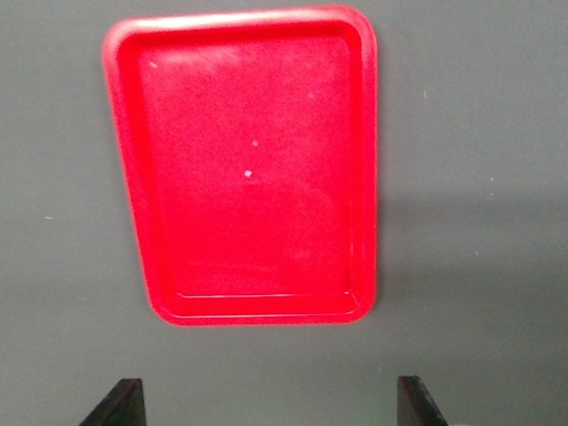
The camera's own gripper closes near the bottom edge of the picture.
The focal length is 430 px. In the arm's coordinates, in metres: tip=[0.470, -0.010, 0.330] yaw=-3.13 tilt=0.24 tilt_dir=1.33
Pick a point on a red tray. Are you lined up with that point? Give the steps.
Red tray: at (252, 170)
Where the gripper would land: (308, 200)
Error right in the image ≈ -0.063 m
Error up in the image ≈ 0.035 m
Image right, in the arm's axes = (cos(yaw), sin(yaw)) = (cos(-3.13), sin(-3.13)) = (-1.000, -0.012)
Image up, in the arm's axes = (-sin(yaw), cos(yaw)) = (0.012, -1.000)
Move = error right * image right + error up * image up = -0.063 * (-1.000, -0.012) + 0.035 * (0.012, -1.000) = (0.063, -0.034) m
Goal = tip + move = (0.470, -0.010) + (0.063, -0.034) = (0.533, -0.044) m
Length of the move = sqrt(0.063^2 + (-0.034)^2) = 0.072 m
Lined up (within 0.02 m)? 0.072 >= 0.02, so no
